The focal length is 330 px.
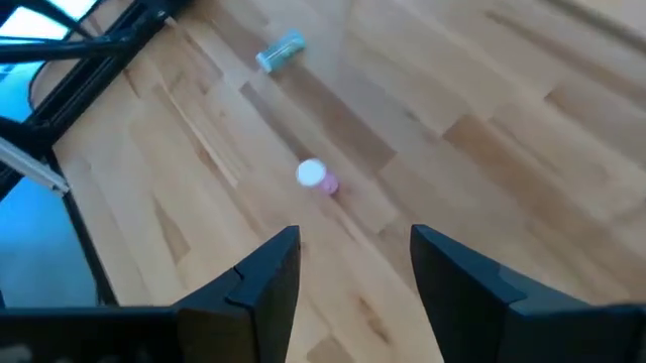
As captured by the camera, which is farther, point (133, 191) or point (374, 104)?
point (133, 191)

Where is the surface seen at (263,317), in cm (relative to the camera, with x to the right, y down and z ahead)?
(-1.3, 2.6, 6.3)

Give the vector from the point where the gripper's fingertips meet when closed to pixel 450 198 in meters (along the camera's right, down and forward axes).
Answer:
(0.111, -0.002, 0.219)

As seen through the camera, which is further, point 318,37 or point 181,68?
point 181,68

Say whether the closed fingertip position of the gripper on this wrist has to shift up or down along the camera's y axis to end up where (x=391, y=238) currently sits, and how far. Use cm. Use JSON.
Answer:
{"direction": "down", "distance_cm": 4.0}

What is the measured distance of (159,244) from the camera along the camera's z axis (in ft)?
1.43

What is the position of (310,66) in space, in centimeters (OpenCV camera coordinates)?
(-2.5, -14.9, 42.1)

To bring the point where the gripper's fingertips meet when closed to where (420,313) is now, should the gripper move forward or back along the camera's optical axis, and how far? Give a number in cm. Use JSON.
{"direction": "forward", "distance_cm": 20.5}

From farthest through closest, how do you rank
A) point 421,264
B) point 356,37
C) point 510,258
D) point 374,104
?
point 356,37
point 374,104
point 510,258
point 421,264

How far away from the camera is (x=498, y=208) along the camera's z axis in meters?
0.31

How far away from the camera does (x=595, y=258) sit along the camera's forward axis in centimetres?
28.0

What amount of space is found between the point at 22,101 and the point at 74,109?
0.16 meters

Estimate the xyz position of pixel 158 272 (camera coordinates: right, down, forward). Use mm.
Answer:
(-225, 120, 427)

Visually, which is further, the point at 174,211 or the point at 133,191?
the point at 133,191

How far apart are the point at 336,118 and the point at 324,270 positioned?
0.579 feet

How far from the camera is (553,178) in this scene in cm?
30.3

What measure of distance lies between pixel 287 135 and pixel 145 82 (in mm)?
285

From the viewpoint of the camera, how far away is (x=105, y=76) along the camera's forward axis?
540mm

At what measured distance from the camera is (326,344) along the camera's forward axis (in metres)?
0.34

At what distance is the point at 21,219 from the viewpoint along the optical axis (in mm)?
542

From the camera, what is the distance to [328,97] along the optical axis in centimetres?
40.2

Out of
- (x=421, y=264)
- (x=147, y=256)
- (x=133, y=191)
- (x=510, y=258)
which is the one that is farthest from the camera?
(x=133, y=191)

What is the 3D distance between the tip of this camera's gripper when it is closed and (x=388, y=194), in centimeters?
24.7

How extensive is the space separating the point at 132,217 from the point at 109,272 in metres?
0.08

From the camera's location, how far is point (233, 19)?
488 mm

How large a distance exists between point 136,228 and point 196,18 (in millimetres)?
336

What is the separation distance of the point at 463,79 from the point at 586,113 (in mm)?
118
